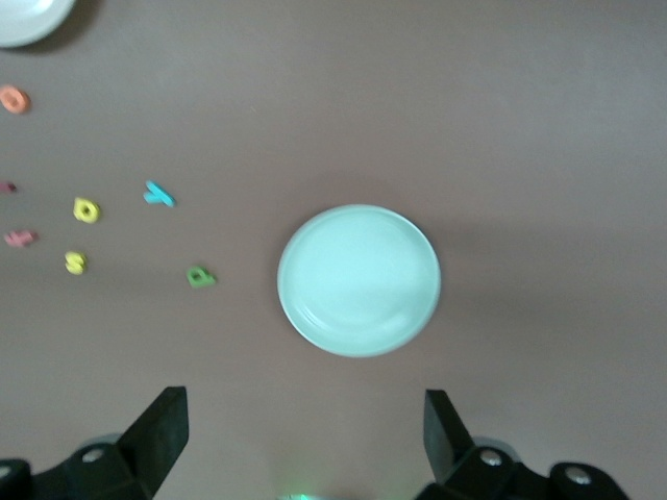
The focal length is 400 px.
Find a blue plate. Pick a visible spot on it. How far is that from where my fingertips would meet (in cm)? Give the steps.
Where the fingertips would meet: at (309, 398), depth ≈ 16.4 cm
Blue plate: at (360, 270), depth ≈ 51.5 cm
Forward = object depth − fingertip depth = 51.5 − 16.4 = 35.1 cm
Right of the fingertips ≈ 4.1 cm
Down from the fingertips ≈ -3.6 cm
Straight-line distance = √(forward² + right² + down²) = √(35.1² + 4.1² + (-3.6)²) = 35.5 cm
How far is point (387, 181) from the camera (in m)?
0.487
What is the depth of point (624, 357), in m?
0.562
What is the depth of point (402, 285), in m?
0.521
